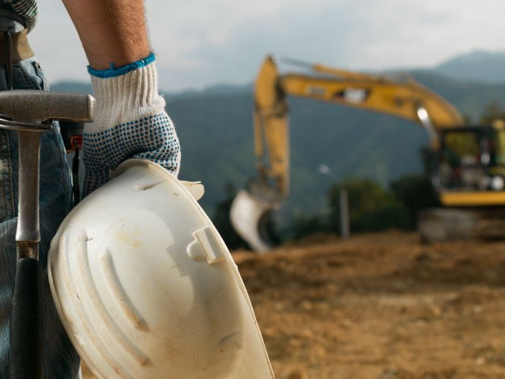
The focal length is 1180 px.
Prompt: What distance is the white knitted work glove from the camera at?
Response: Estimated at 1116 mm.

